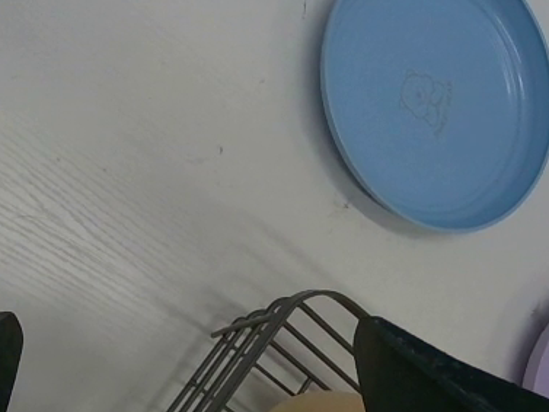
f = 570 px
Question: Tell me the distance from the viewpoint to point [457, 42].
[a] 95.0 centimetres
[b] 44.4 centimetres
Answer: [b]

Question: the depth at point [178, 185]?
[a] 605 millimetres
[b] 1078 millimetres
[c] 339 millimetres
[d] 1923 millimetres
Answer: [c]

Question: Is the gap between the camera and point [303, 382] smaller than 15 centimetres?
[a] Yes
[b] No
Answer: [b]

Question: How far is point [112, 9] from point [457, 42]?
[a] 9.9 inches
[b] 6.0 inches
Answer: [a]

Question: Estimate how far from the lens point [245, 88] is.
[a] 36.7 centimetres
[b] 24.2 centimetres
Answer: [a]

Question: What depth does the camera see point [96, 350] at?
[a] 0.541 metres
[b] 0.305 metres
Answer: [b]

